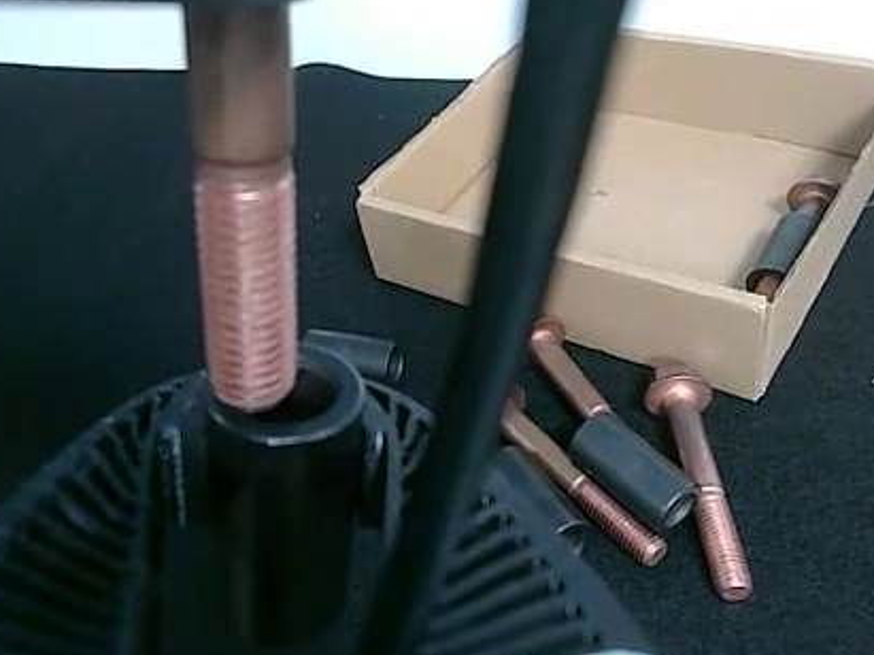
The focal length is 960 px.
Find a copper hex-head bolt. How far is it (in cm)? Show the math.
Pixel: (681, 394)
Edges: (665, 362), (751, 593)
Apparent size = sqrt((751 - 665)**2 + (593 - 362)**2) = 246 px
True size ~ 7.3 cm
Depth = focal length * true size / apparent size = 960 * 7.3 / 246 = 28.5 cm
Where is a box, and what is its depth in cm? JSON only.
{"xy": [709, 128], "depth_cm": 40.2}
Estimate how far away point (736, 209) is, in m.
0.360
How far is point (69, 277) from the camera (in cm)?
40.4
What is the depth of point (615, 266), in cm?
28.9
